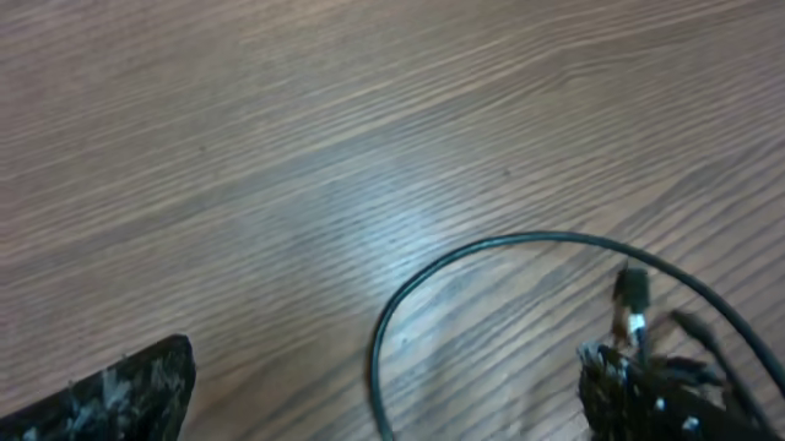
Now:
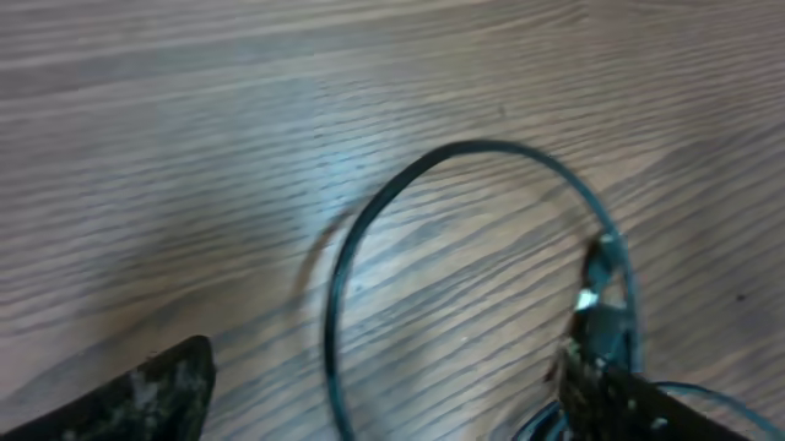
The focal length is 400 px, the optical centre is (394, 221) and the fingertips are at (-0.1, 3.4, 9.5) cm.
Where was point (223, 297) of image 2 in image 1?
[300, 358]
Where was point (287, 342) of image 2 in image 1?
[353, 390]
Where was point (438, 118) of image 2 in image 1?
[453, 189]
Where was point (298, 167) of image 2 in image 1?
[344, 248]
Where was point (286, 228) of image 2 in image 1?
[342, 298]
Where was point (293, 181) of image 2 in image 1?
[342, 260]
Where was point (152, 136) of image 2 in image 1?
[238, 242]
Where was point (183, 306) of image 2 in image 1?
[271, 370]
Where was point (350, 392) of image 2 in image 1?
[406, 432]
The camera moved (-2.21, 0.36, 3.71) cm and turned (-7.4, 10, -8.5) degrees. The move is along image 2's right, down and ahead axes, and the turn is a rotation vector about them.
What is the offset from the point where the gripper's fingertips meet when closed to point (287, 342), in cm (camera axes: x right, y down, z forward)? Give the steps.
In image 1: (353, 390)
Lens distortion: small
Corrected for the turn = (353, 390) rotated by (7.4, -10, 8.5) degrees = (263, 324)
Disparity in x = 263 − 287 = -24 px
Pixels from centre = 263 − 394 = -131 px
Depth = (focal length × move right − pixels from centre × move ahead) ÷ disparity = (400 × (-2.21) − (-131) × 3.71) ÷ (-24) = (-884 − (-486.01)) ÷ (-24) = -397.99 ÷ (-24) = 16.6 cm
Right of the camera = (x − centre x) × depth ÷ focal length = (287 − 394) × 16.6 ÷ 400 = -4.4 cm
Down from the camera = (y − centre y) × depth ÷ focal length = (342 − 221) × 16.6 ÷ 400 = 5.0 cm
Offset = (right, down, depth) − fingertips = (-4.4, 5.0, 16.6) − (-0.1, 3.4, 9.5) = (-4.3, 1.6, 7.1) cm
Is that point where the fingertips would close? no
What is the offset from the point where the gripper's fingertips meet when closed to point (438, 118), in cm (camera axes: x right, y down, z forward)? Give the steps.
In image 1: (453, 189)
Lens distortion: small
Corrected for the turn = (453, 189) rotated by (7.4, -10, 8.5) degrees = (391, 141)
Disparity in x = 391 − 438 = -47 px
Pixels from centre = 391 − 394 = -3 px
Depth = (focal length × move right − pixels from centre × move ahead) ÷ disparity = (400 × (-2.21) − (-3) × 3.71) ÷ (-47) = (-884 − (-11.13)) ÷ (-47) = -872.87 ÷ (-47) = 18.6 cm
Right of the camera = (x − centre x) × depth ÷ focal length = (438 − 394) × 18.6 ÷ 400 = 2.0 cm
Down from the camera = (y − centre y) × depth ÷ focal length = (118 − 221) × 18.6 ÷ 400 = -4.8 cm
Offset = (right, down, depth) − fingertips = (2.0, -4.8, 18.6) − (-0.1, 3.4, 9.5) = (2.1, -8.2, 9.1) cm
Is that point where the fingertips would close? no
